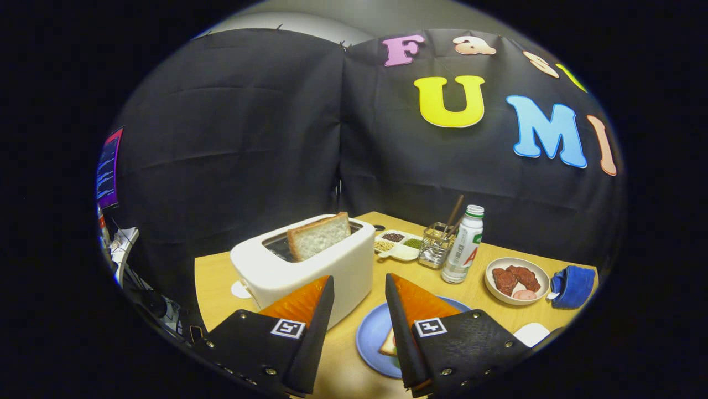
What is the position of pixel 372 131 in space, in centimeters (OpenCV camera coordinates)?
(6.8, -41.7, 84.3)

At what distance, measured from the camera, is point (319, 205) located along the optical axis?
0.989 m

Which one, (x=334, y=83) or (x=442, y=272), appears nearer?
(x=442, y=272)

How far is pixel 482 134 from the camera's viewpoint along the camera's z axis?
501 mm

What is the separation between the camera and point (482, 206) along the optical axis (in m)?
0.558

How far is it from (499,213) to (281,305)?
2.338 feet

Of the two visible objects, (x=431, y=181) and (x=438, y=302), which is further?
(x=431, y=181)

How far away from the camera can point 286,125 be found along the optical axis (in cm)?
73.4

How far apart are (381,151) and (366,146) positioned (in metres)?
0.106

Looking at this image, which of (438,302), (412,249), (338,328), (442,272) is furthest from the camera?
(412,249)

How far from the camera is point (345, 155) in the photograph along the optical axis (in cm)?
99.7

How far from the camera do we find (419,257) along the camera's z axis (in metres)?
0.449

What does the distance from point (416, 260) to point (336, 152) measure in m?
0.796

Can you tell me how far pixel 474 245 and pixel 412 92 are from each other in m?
0.772

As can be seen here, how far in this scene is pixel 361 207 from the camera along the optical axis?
3.252 feet

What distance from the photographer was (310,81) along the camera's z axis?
2.383 ft

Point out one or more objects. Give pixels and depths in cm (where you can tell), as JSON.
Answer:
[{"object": "wooden table", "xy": [215, 288]}, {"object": "white toaster", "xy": [310, 266], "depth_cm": 17.5}, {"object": "blue plate", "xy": [373, 335], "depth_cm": 20.3}, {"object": "blue cloth", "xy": [572, 285]}, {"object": "capped bottle", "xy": [463, 244], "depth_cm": 31.2}]

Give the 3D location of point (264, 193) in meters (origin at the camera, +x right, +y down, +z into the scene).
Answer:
(-0.443, -0.049, 0.752)
